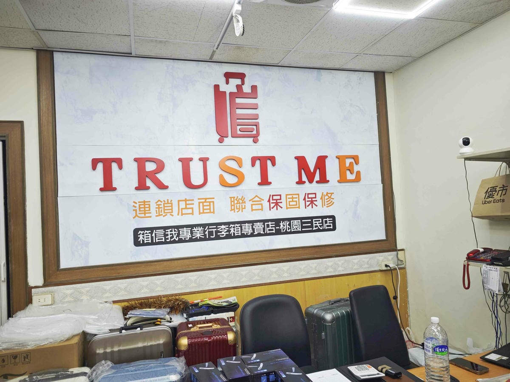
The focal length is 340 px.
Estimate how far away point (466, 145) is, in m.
2.13
